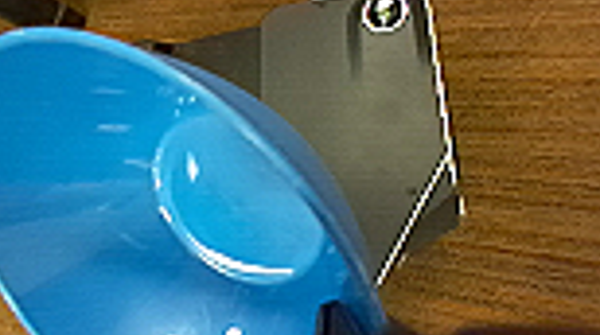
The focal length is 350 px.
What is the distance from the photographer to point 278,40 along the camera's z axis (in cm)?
49.7

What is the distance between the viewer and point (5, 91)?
0.133 meters

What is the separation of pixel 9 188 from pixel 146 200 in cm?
5.8

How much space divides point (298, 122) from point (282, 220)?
1.001 ft

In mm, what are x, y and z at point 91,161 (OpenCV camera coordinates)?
(-102, -3, 170)

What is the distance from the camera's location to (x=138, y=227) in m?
0.186

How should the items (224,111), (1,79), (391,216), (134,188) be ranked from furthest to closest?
1. (391,216)
2. (134,188)
3. (1,79)
4. (224,111)

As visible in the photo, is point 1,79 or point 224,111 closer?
point 224,111

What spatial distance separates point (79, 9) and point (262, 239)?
959 millimetres

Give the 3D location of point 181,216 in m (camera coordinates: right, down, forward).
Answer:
(-0.065, 0.027, 0.191)

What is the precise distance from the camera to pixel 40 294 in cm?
16.1

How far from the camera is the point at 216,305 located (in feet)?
0.610

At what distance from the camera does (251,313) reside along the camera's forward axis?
17.9cm

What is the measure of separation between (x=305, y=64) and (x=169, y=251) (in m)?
0.350

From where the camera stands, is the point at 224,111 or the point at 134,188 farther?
the point at 134,188

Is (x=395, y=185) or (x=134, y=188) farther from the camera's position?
(x=395, y=185)

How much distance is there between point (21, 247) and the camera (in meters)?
0.160

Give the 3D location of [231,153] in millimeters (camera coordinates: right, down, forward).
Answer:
(-33, -7, 168)

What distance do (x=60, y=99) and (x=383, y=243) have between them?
334mm

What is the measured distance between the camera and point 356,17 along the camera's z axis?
18.44 inches

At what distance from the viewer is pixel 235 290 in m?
0.186

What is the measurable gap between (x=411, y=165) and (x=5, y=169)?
0.362 metres

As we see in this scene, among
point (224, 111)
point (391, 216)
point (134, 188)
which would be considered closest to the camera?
point (224, 111)
